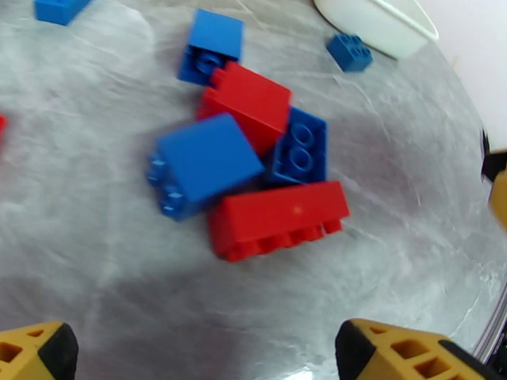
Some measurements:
shift to point the jaws at the long red lego at 249,224 (centimetres; positive means right and up):
(1.5, 1.5)
the small blue brick at 215,38 distance from fingertips (centimetres):
15.2
